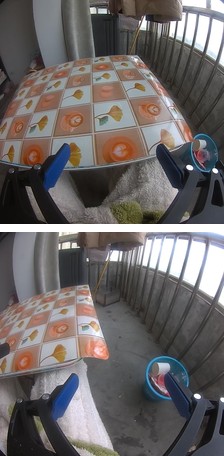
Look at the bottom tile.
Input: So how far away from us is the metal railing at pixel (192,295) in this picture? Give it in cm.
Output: 43.3cm
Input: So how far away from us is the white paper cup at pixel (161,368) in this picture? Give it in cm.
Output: 47.3cm
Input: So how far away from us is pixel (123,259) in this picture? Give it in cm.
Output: 122.9cm
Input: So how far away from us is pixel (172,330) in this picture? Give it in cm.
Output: 80.1cm
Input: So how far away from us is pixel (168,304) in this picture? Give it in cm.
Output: 76.1cm
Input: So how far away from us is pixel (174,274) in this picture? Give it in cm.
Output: 57.8cm
